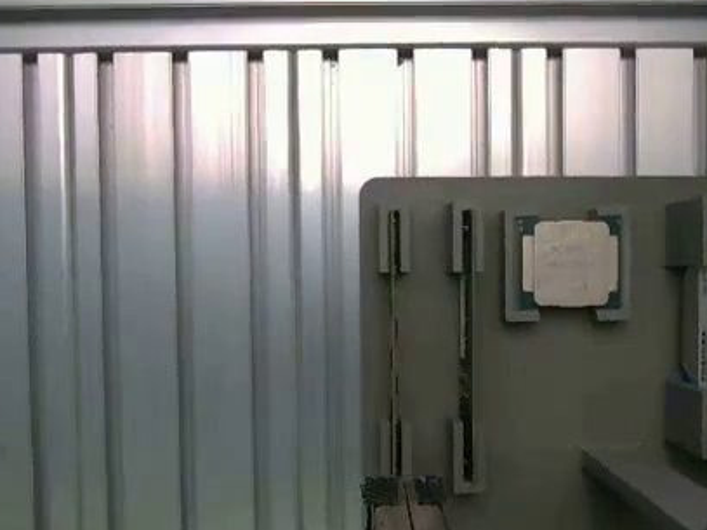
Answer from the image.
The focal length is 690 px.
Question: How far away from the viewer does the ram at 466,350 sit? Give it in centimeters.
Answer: About 34.9 cm.

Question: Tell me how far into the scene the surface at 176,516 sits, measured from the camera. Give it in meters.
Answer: About 0.362 m.

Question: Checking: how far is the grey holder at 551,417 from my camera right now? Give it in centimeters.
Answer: About 35.6 cm.

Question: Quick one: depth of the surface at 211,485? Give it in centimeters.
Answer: About 36.2 cm.

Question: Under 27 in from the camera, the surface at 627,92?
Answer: Yep.

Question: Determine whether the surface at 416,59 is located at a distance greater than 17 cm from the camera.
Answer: Yep.

